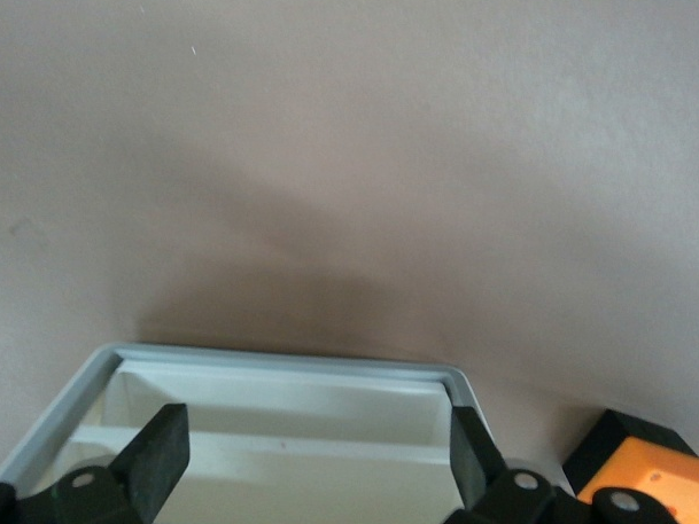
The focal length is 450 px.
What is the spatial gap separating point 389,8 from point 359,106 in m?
0.06

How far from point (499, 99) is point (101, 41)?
9.73 inches

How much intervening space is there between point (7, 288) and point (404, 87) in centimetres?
32.9

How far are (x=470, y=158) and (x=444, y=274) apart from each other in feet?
0.28

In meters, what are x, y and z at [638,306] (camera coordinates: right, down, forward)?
(0.221, 0.034, 0.338)

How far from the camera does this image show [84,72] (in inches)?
10.79

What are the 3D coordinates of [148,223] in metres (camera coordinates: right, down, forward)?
(-0.142, -0.028, 0.314)

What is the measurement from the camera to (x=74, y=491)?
0.326 ft

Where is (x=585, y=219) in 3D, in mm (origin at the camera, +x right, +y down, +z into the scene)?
(166, -30, 310)

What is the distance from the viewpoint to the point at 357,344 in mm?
354

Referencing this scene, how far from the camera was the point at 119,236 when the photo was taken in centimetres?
31.9

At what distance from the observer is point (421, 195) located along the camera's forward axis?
305 mm

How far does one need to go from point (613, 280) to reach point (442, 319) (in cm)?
12.9

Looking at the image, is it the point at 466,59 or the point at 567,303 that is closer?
the point at 466,59

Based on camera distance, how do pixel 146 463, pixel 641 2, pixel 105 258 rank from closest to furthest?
pixel 146 463
pixel 641 2
pixel 105 258

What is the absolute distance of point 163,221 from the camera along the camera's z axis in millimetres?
314

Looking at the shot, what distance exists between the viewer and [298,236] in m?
0.32

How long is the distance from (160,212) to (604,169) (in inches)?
12.01

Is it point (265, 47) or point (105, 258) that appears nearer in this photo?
point (265, 47)

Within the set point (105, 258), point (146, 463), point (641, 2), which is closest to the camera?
point (146, 463)

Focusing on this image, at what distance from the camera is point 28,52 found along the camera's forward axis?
10.63 inches

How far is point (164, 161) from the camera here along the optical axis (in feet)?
0.97

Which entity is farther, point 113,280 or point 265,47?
point 113,280
